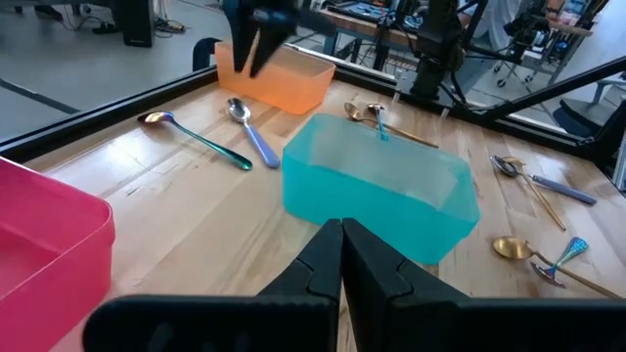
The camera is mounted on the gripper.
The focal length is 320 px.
Question: To avoid crossing, the arm entering from the image's left edge should take which object, the teal-handled spoon at (161, 116) or the gold spoon handle at (594, 286)?
Answer: The teal-handled spoon

Question: Taking image rows numbered from the bottom, is the row of the teal-handled spoon at (161, 116) minus the row of the gold spoon handle at (594, 286) positive or negative?
Answer: Positive

Question: In a left-right flipped copy of this picture, which side would the gold spoon handle at (594, 286) be on relative to the teal-handled spoon at (161, 116), right or left?
Answer: Left

Question: Which way should the camera turn, left or right, for the teal bin at (416, 213) to leave the frame before whatever is at the centre of the current view does?
Answer: Left

